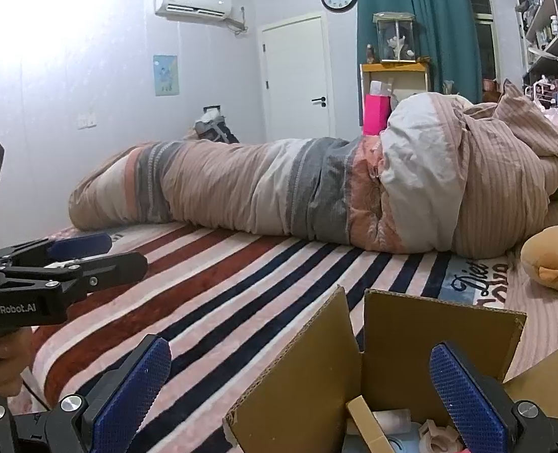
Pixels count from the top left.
### Find the distance between the matt brown cardboard box at column 298, row 417 and the camera.
7.1 inches

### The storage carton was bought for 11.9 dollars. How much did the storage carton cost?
11.9 dollars

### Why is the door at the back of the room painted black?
It isn't black; the door is white.

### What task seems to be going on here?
A gripper seems to be picking things out of a box or putting them into it.

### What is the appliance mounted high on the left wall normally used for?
It is an air conditioner, used to cool or heat the room.

